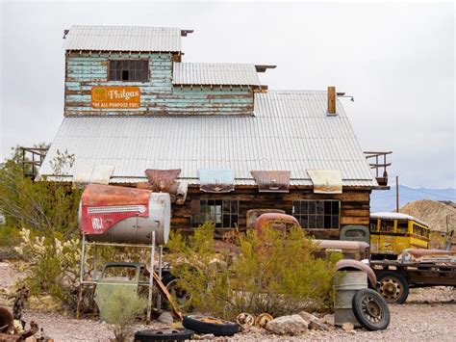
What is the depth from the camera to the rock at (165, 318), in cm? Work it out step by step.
Edge pixels: (157, 318), (173, 318)
Physical size parallel to the image plane ≈ 34.5 cm
Size in the image = 173 - 157 = 16 px
Focal length ≈ 670 px
Depth = focal length · physical size / size in the image = 670 · 34.5 / 16 = 1444.7 cm
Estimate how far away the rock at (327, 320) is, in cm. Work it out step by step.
Edge pixels: (319, 318), (334, 318)
Physical size parallel to the image plane ≈ 31.5 cm
Size in the image = 334 - 319 = 15 px
Depth = focal length · physical size / size in the image = 670 · 31.5 / 15 = 1407.0 cm
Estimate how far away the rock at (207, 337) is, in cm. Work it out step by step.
Edge pixels: (200, 336), (214, 336)
Physical size parallel to the image plane ≈ 26.1 cm
Size in the image = 214 - 200 = 14 px
Depth = focal length · physical size / size in the image = 670 · 26.1 / 14 = 1249.1 cm
